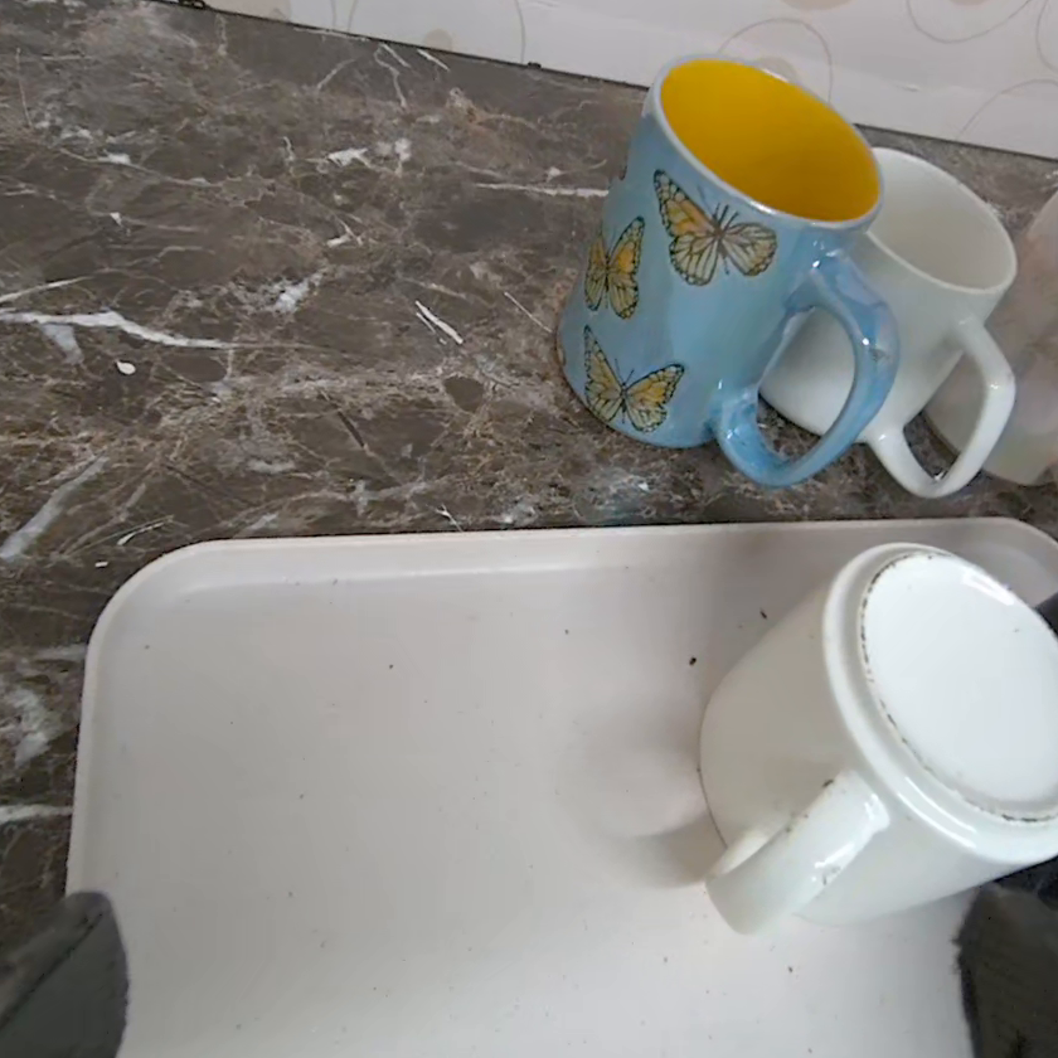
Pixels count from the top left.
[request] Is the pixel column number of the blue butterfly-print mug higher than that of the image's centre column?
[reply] Yes
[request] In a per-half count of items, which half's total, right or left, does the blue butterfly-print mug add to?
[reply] Right
